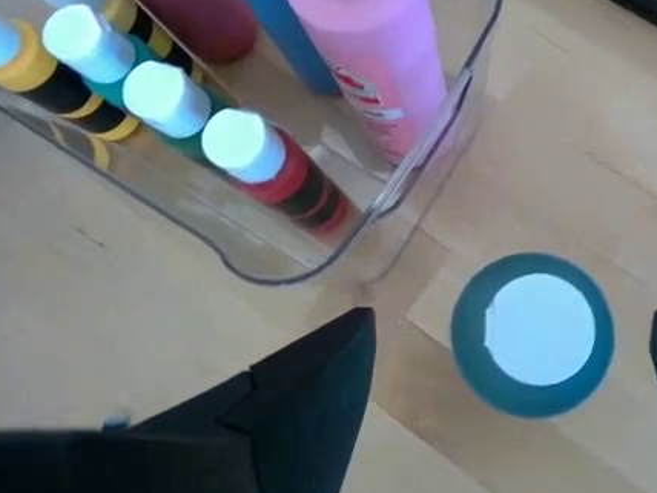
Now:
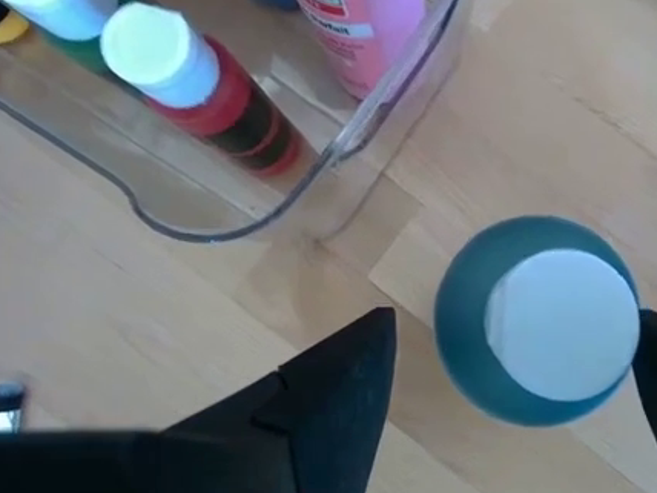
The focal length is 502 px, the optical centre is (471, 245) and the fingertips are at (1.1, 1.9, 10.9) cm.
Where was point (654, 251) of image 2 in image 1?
out of view
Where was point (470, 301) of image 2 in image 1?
[472, 320]
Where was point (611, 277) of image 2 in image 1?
[571, 293]
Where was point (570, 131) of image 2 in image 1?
[579, 180]
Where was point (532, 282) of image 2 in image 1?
[514, 299]
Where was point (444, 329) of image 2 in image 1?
[457, 346]
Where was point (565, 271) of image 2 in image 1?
[538, 289]
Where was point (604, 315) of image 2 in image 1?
[568, 320]
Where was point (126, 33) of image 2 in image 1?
[221, 132]
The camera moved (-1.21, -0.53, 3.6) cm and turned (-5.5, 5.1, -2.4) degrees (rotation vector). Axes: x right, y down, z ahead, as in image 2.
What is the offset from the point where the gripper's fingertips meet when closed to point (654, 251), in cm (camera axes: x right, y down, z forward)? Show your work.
Same point in image 1: out of view, so can't triangulate
Estimated depth ~ 25.9 cm
Right of the camera = (x - centre x) * depth / focal length = (654 - 471) * 25.9 / 502 = 9.4 cm
Down from the camera = (y - centre y) * depth / focal length = (251 - 245) * 25.9 / 502 = 0.3 cm
From the fingertips = (right, down, depth) - fingertips = (9.4, 0.3, 25.9) - (1.1, 1.9, 10.9) = (8.3, -1.6, 15.0) cm
Between the fingers? no
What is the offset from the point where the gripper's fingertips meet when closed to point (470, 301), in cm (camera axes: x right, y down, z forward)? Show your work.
Same point in image 1: (472, 320)
Lens distortion: small
Corrected for the turn = (472, 320) rotated by (5.5, -5.1, 2.4) degrees = (425, 271)
Disparity in x = 425 - 470 = -45 px
Pixels from centre = 425 - 471 = -46 px
Depth = (focal length * move right - pixels from centre * move ahead) / disparity = (502 * (-1.21) - (-46) * 3.6) / (-45) = (-607.42 - (-165.6)) / (-45) = -441.82 / (-45) = 9.8 cm
Right of the camera = (x - centre x) * depth / focal length = (470 - 471) * 9.8 / 502 = 0.0 cm
Down from the camera = (y - centre y) * depth / focal length = (301 - 245) * 9.8 / 502 = 1.1 cm
From the fingertips = (right, down, depth) - fingertips = (0.0, 1.1, 9.8) - (1.1, 1.9, 10.9) = (-1.1, -0.8, -1.1) cm
Between the fingers? maybe
